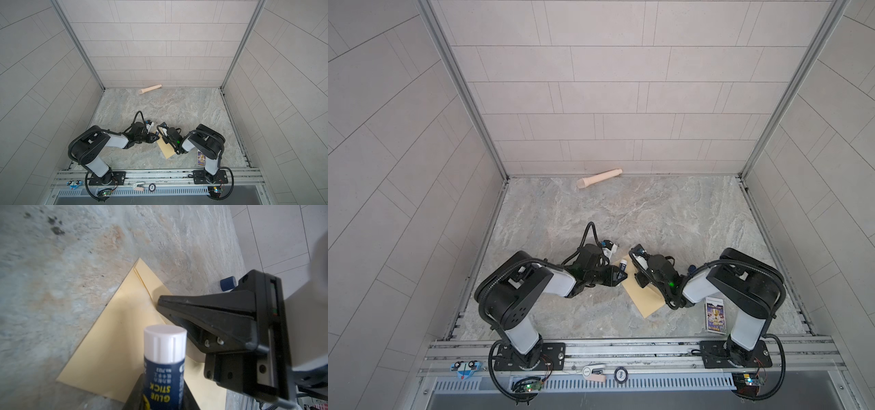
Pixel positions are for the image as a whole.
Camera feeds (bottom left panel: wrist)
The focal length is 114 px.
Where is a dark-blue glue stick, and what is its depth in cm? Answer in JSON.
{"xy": [164, 365], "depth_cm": 5.8}
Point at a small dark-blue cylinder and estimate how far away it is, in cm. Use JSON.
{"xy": [228, 283], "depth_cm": 24.8}
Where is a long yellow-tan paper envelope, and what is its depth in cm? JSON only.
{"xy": [110, 347], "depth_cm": 8.5}
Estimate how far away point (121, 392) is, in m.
0.09
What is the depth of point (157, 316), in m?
0.12
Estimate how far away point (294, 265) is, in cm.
44.0
